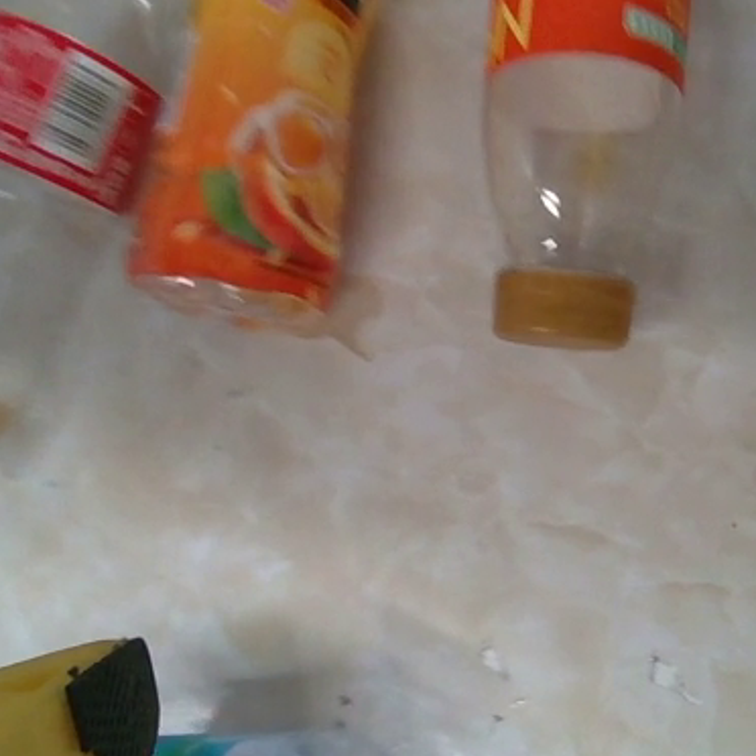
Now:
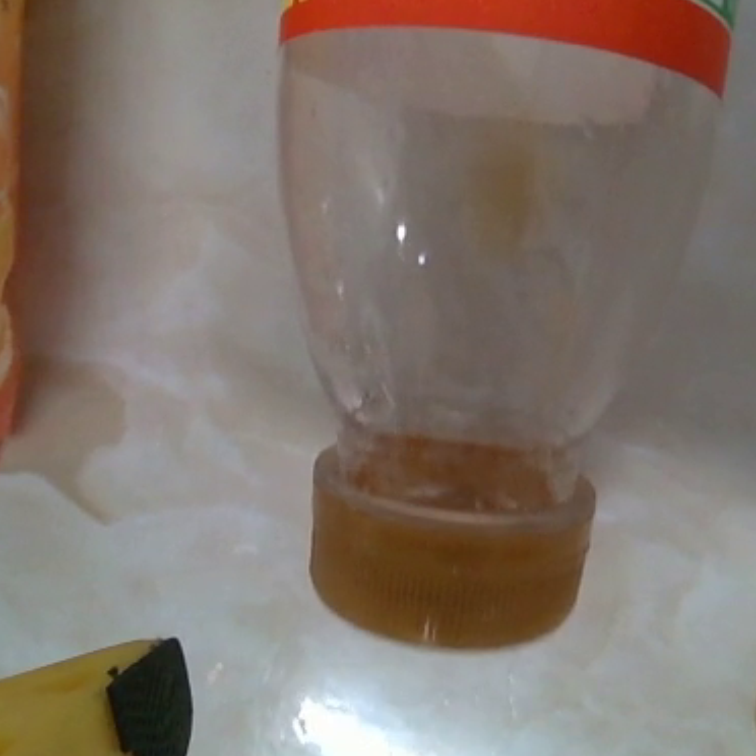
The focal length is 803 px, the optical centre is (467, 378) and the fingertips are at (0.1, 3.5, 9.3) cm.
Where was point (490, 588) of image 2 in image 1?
[582, 305]
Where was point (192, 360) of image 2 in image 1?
[420, 268]
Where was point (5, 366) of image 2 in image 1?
[339, 253]
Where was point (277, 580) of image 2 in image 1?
[466, 385]
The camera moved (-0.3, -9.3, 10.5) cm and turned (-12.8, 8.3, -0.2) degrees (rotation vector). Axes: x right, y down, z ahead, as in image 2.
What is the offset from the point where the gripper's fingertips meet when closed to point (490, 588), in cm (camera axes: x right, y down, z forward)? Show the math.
Same point in image 1: (582, 305)
Lens distortion: small
With the camera's turn undone = (582, 305) rotated by (12.8, -8.3, 0.2) degrees = (468, 119)
Parallax in y = 119 - 588 = -469 px
Pixels from centre = 119 - 378 = -259 px
Depth = (focal length * move down - pixels from centre * move ahead) / parallax = (803 * (-9.3) - (-259) * 10.5) / (-469) = (-7467.9 - (-2719.5)) / (-469) = -4748.4 / (-469) = 10.1 cm
Right of the camera = (x - centre x) * depth / focal length = (490 - 467) * 10.1 / 803 = 0.3 cm
Down from the camera = (y - centre y) * depth / focal length = (588 - 378) * 10.1 / 803 = 2.6 cm
Offset = (right, down, depth) - fingertips = (0.3, 2.6, 10.1) - (0.1, 3.5, 9.3) = (0.2, -0.9, 0.8) cm
Would closing now pinch that exact spot? maybe
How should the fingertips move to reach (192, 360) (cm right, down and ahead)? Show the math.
Same point in image 1: (420, 268)
Lens distortion: small
With the camera's turn undone = (420, 268) rotated by (12.8, -8.3, 0.2) degrees = (295, 71)
Parallax in y = 71 - 360 = -289 px
Pixels from centre = 71 - 378 = -307 px
Depth = (focal length * move down - pixels from centre * move ahead) / parallax = (803 * (-9.3) - (-307) * 10.5) / (-289) = (-7467.9 - (-3223.5)) / (-289) = -4244.4 / (-289) = 14.7 cm
Right of the camera = (x - centre x) * depth / focal length = (192 - 467) * 14.7 / 803 = -5.0 cm
Down from the camera = (y - centre y) * depth / focal length = (360 - 378) * 14.7 / 803 = -0.3 cm
Offset = (right, down, depth) - fingertips = (-5.0, -0.3, 14.7) - (0.1, 3.5, 9.3) = (-5.1, -3.8, 5.4) cm
Would closing now pinch that exact spot? no
